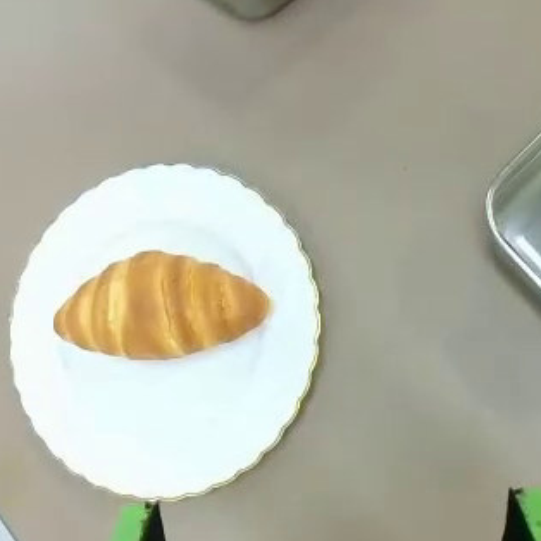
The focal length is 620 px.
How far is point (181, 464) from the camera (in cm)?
38.4
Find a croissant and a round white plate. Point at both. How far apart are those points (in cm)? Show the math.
Croissant: pixel (157, 305), depth: about 36.2 cm
Round white plate: pixel (166, 429), depth: about 39.2 cm
Difference in the image plane: about 7.8 cm
Depth difference = 39.2 - 36.2 = 3.0 cm
Distance = sqrt(difference in the image plane^2 + depth difference^2) = sqrt(7.8^2 + 3.0^2) = 8.4 cm
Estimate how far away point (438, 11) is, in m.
0.399
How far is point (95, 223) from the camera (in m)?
0.415
